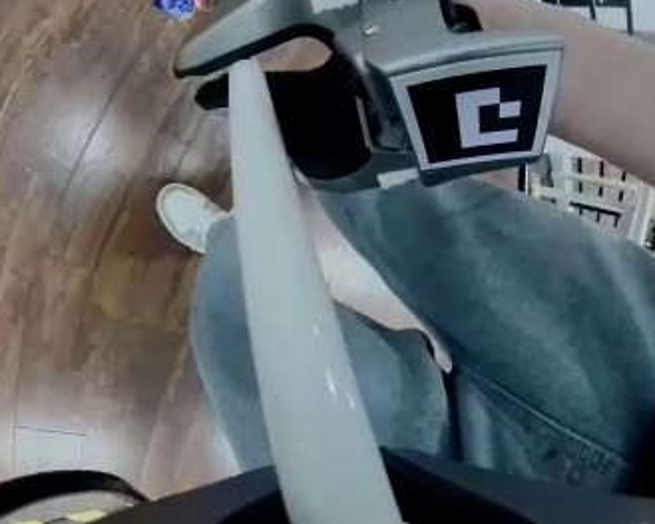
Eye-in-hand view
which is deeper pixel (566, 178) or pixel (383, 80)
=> pixel (566, 178)
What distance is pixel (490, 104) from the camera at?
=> ~0.093 m
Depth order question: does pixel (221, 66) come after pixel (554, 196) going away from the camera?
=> nope
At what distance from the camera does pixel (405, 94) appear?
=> ~0.094 m
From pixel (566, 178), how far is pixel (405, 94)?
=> ~2.633 m
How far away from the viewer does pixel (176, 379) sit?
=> ~0.663 m
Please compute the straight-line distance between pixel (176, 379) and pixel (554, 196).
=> ~2.376 m
